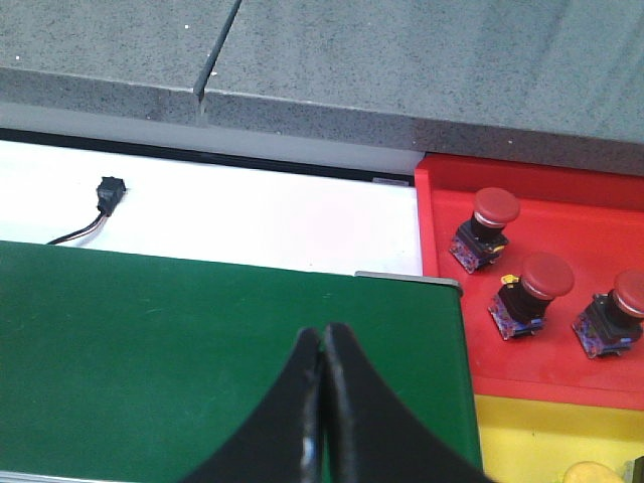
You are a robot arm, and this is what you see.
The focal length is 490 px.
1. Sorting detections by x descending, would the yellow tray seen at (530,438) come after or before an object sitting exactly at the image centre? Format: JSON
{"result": "before"}
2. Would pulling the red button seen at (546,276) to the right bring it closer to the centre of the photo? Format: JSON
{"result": "no"}
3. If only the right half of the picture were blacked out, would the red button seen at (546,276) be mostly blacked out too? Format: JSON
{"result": "yes"}
